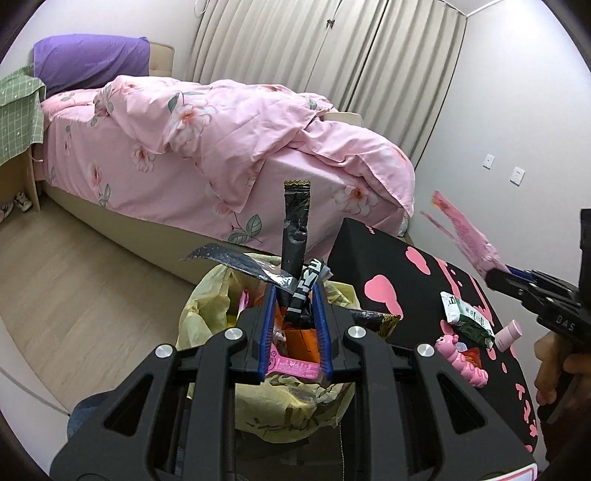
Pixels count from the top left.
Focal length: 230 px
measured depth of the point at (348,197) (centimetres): 51.5
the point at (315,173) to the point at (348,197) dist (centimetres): 9.5
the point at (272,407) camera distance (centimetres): 15.8
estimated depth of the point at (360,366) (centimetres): 6.3
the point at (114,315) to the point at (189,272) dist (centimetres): 33.5
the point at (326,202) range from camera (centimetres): 52.8
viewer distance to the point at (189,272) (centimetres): 73.9
